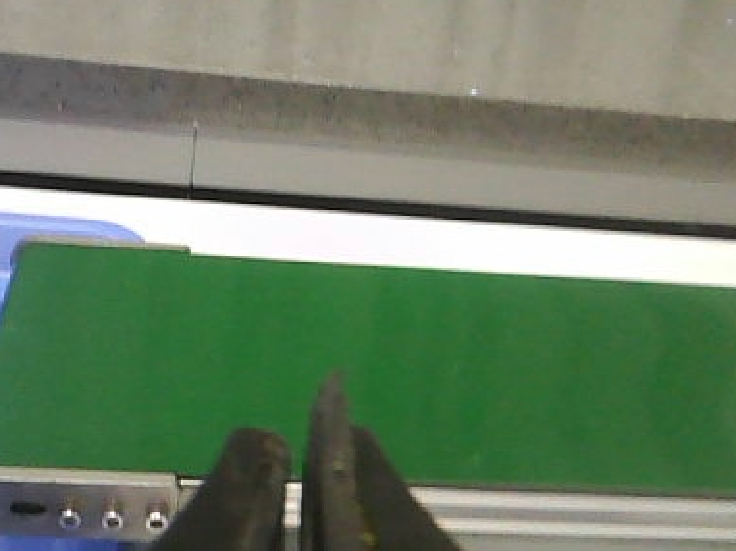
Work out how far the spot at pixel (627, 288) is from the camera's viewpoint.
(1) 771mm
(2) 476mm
2
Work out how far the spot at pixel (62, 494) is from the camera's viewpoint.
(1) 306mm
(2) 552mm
1
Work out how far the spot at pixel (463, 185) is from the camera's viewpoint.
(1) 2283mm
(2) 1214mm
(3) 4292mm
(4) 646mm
4
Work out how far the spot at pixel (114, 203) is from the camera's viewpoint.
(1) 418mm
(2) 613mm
2
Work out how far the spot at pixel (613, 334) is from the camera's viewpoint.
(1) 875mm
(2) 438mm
2
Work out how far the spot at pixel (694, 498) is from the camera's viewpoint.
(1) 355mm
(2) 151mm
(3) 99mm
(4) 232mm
1
